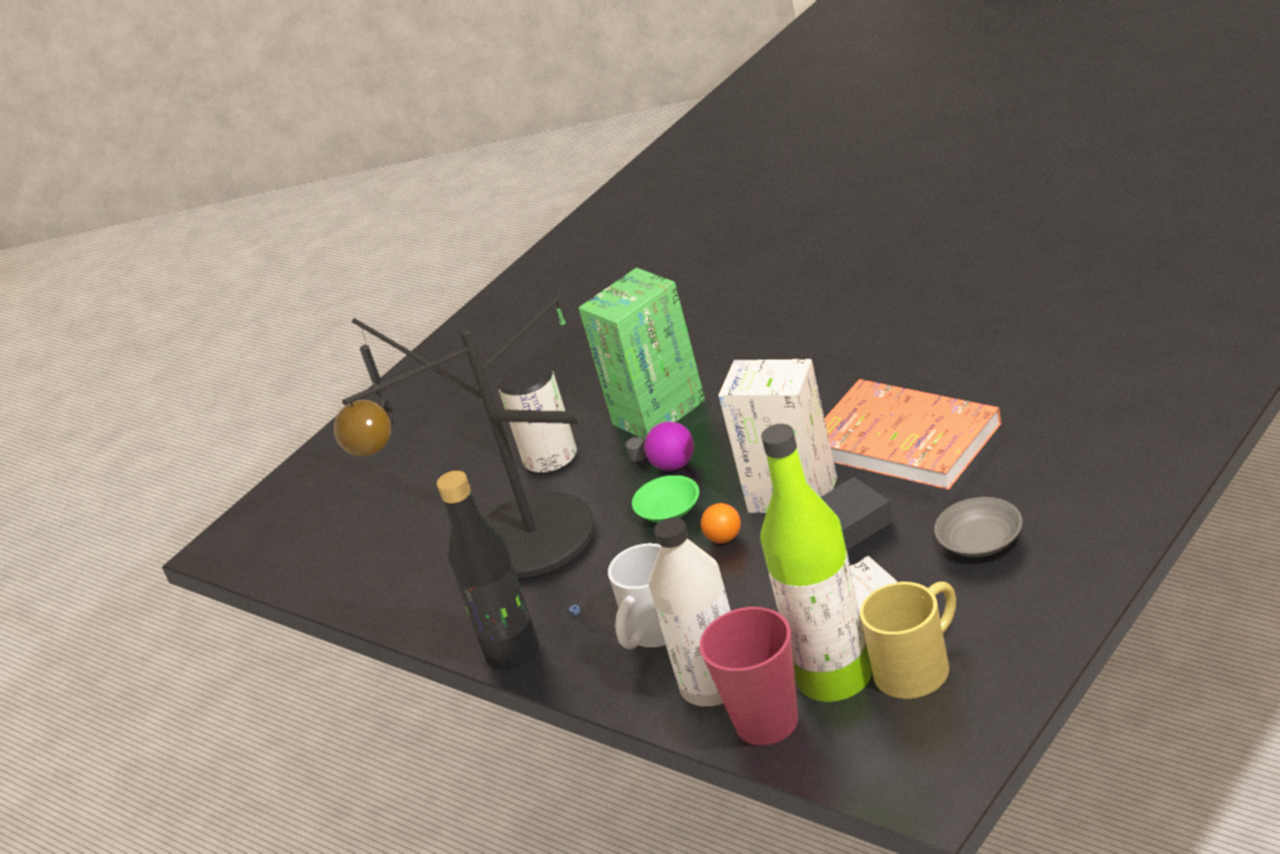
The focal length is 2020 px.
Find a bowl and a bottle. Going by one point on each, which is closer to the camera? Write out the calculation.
Bowl: pixel (665, 498), depth ~ 228.6 cm
Bottle: pixel (486, 579), depth ~ 204.7 cm
Comparison: 204.7 < 228.6
Answer: bottle
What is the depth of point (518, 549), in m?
2.25
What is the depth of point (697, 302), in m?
2.62
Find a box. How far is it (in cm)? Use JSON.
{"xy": [765, 405], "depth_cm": 213.5}
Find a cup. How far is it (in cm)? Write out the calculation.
Position in the image: (757, 687)
Edge pixels: (732, 611), (788, 734)
Span in the image = sqrt((788 - 732)**2 + (734 - 611)**2) = 135 px
Physical span ~ 12.9 cm
Depth = focal length * physical span / span in the image = 2020 * 12.9 / 135 = 193.0 cm
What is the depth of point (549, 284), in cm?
273.8
